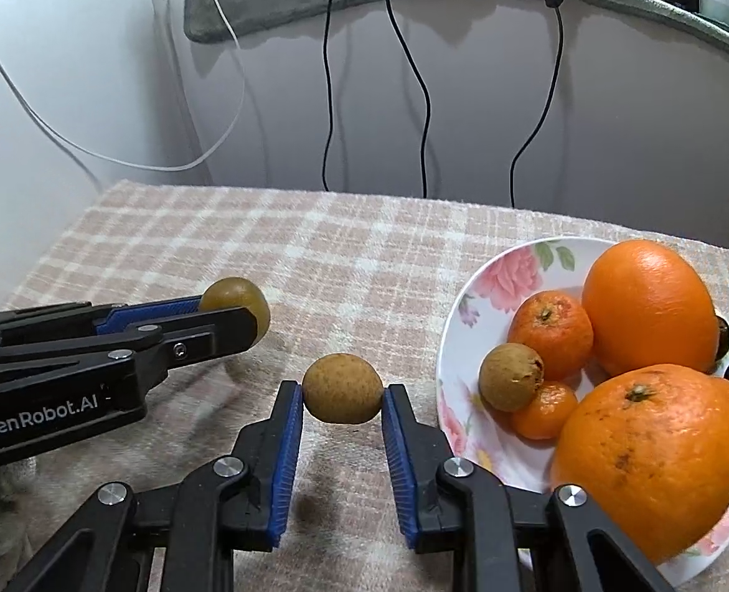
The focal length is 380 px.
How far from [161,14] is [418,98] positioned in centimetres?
35.2

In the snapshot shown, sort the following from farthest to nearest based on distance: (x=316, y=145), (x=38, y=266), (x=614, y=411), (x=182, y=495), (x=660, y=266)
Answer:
(x=316, y=145) → (x=38, y=266) → (x=660, y=266) → (x=614, y=411) → (x=182, y=495)

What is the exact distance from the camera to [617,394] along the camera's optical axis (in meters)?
0.103

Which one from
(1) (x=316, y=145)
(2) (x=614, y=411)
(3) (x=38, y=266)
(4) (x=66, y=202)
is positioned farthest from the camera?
(1) (x=316, y=145)

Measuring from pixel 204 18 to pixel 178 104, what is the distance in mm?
138

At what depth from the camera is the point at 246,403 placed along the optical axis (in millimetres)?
172

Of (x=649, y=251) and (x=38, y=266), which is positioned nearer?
(x=649, y=251)

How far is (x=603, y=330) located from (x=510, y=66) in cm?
33.0

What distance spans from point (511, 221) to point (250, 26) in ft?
1.186

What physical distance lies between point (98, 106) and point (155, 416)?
361mm

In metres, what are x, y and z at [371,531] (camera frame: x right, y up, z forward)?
(0.004, -0.092, 0.129)

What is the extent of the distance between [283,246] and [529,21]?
0.340 meters

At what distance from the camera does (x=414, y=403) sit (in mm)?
169

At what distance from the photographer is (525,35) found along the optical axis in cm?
30.5

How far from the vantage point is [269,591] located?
0.110m

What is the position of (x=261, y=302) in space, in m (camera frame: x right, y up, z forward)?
(-0.045, -0.003, 0.163)

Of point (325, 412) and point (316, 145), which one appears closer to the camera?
point (325, 412)

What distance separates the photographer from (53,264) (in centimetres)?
26.1

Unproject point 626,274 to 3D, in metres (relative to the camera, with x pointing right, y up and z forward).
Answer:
(0.111, 0.009, 0.134)

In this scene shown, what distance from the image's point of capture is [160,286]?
23.2 centimetres

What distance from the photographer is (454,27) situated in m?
0.321

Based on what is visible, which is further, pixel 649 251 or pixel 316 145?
pixel 316 145

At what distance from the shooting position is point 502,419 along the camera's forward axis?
14.3cm
